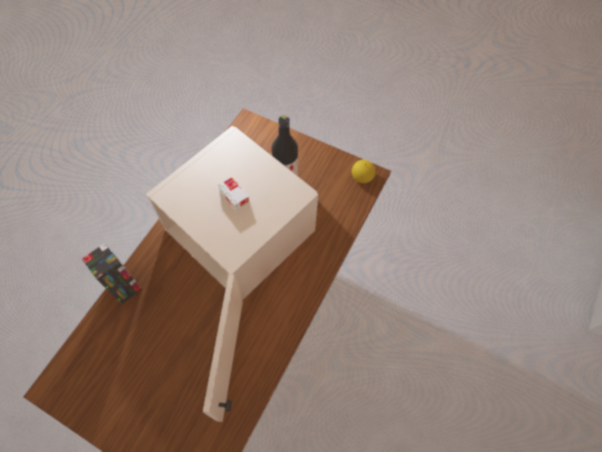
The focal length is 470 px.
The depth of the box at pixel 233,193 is 1.20 m.
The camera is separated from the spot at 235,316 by 1.20 m.
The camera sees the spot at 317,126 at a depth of 2.75 m.
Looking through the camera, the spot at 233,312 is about 1.17 m away.
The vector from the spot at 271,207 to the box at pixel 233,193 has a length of 0.10 m.
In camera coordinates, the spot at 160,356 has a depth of 1.23 m.
